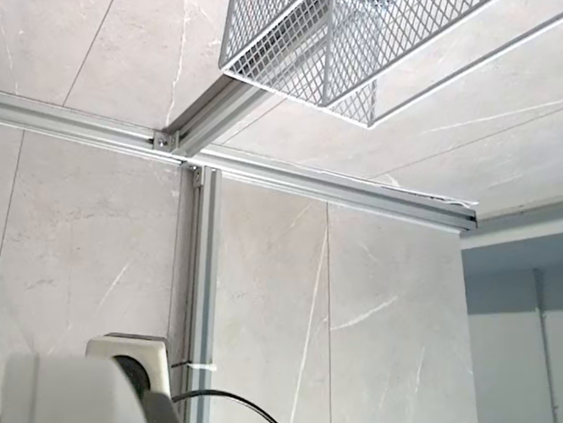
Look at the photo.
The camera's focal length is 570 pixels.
range to the point at (229, 59)	410 millimetres.
deeper of the point at (295, 384) and the point at (55, 163)	The point at (295, 384).
farther from lens, the point at (144, 209) or the point at (73, 75)	The point at (144, 209).
camera depth of the point at (454, 153)	890 millimetres.
distance from camera to the point at (359, 131)	829 millimetres.
